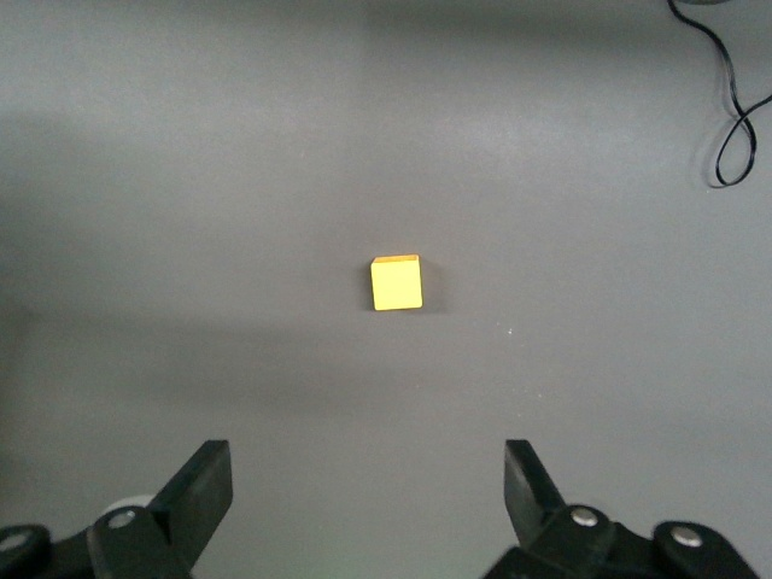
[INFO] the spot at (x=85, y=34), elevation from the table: 0 mm.
